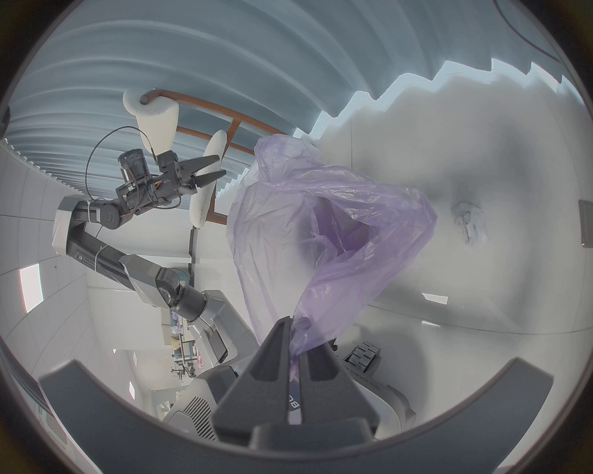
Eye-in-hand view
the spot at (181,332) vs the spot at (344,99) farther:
the spot at (181,332)
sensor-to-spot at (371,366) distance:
13 inches
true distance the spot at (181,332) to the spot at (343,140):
137 inches
